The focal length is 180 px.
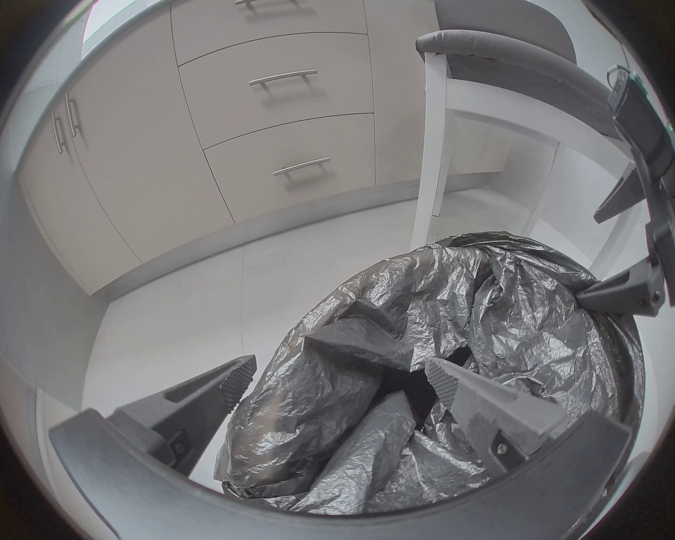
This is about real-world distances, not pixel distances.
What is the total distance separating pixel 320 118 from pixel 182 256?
0.636 meters

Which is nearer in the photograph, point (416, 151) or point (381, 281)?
point (381, 281)

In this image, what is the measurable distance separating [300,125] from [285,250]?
0.356 metres

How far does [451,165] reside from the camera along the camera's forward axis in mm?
586

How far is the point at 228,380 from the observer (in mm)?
64

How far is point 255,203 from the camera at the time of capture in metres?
0.475

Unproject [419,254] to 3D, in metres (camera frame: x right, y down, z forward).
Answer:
(0.056, -0.011, 0.120)

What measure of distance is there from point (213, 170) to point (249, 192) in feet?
0.374

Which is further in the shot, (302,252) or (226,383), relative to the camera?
(302,252)

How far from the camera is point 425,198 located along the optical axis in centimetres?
25.3

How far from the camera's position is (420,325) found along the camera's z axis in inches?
4.08

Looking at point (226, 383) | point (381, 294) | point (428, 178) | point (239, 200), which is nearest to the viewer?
point (226, 383)

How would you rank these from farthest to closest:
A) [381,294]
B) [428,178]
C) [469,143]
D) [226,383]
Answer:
1. [469,143]
2. [428,178]
3. [381,294]
4. [226,383]

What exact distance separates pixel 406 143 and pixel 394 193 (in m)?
0.206

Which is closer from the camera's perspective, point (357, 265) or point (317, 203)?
point (357, 265)

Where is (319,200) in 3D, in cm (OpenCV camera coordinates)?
(-6.3, -24.0, 59.4)

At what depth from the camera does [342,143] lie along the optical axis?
0.444 metres

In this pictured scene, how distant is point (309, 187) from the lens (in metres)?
0.503

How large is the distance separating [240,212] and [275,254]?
0.536 ft

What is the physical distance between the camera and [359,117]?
0.401 m

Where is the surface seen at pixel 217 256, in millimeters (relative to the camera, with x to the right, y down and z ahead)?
(-430, -50, 580)

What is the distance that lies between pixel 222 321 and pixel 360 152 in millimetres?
591

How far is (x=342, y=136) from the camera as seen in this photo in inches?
16.90
